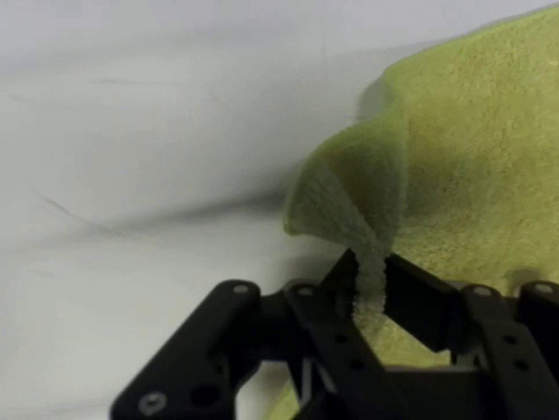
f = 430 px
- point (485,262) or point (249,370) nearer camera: point (249,370)
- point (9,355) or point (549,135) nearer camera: point (549,135)
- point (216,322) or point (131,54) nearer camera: point (216,322)
